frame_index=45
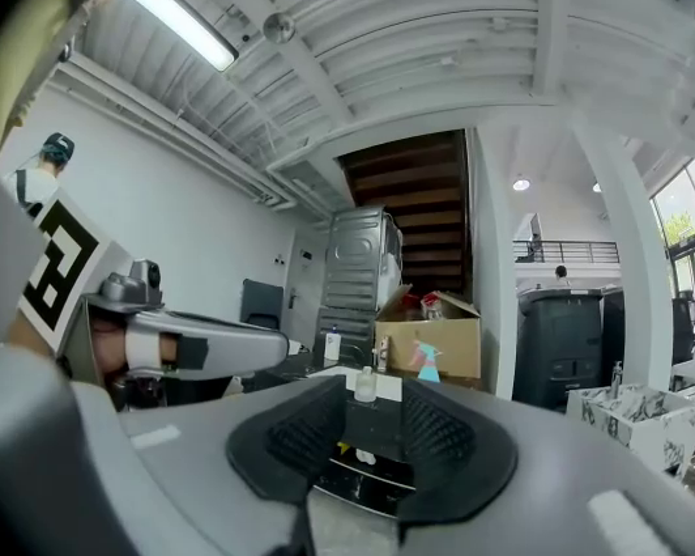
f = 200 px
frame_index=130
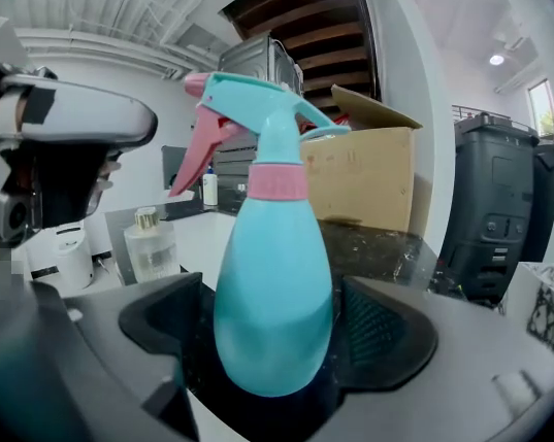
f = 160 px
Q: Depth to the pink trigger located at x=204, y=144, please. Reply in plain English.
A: Roughly 0.07 m.
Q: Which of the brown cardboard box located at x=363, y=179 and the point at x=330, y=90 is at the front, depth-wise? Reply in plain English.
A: I'd say the brown cardboard box located at x=363, y=179.
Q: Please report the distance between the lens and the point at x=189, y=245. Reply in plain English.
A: Roughly 0.31 m from the viewpoint.
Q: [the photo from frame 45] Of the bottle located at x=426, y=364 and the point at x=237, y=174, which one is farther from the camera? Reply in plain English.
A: The point at x=237, y=174, I'd say.
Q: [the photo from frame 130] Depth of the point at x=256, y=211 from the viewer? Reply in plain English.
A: Roughly 0.07 m.
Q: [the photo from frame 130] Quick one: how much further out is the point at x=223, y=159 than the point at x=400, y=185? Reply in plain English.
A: Estimated 0.65 m.
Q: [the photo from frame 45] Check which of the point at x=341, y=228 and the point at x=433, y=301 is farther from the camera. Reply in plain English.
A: It would be the point at x=341, y=228.
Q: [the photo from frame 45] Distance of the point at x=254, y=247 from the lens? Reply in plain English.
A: Looks like 2.67 m.
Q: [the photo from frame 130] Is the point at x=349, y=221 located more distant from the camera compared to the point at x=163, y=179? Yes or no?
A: no
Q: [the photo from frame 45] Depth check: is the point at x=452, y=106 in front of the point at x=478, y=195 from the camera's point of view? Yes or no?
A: yes
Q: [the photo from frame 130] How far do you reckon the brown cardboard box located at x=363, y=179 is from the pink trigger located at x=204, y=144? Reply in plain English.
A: Somewhere around 0.43 m.
